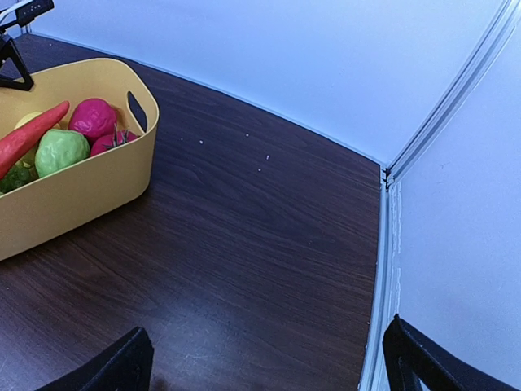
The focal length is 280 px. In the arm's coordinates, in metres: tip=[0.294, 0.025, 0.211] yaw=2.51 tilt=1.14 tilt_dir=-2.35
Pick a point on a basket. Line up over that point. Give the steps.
Basket: at (82, 196)
Where the gripper would land: (212, 371)
Error right in the image ~ -0.159 m
Error up in the image ~ 0.140 m
Image right, in the arm's axes = (cos(yaw), sin(yaw)) = (cos(2.51), sin(2.51)) = (-0.807, 0.590)
Image up, in the arm's axes = (-sin(yaw), cos(yaw)) = (-0.590, -0.807)
Move = error right * image right + error up * image up = -0.159 * (-0.807, 0.590) + 0.140 * (-0.590, -0.807) = (0.046, -0.207) m
Goal = tip + move = (0.294, 0.025) + (0.046, -0.207) = (0.340, -0.182) m
Length of the move = sqrt(0.046**2 + (-0.207)**2) = 0.212 m
Lined up before the move (within 0.02 m)? 0.212 >= 0.02, so no
